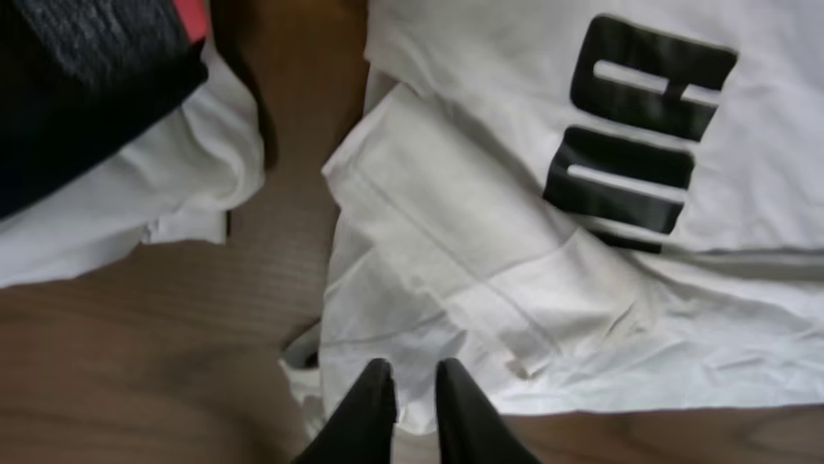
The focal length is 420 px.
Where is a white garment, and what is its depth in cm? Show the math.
Position in the image: (156, 197)
Edge pixels: (58, 279), (255, 106)
Size in the image = √((255 - 58)² + (279 - 106)²) = 262 px
True size ≈ 11.5 cm
Depth = focal length · true size / size in the image = 420 · 11.5 / 262 = 18.4 cm
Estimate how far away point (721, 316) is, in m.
0.272
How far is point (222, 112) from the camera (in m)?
0.186
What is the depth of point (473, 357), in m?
0.250
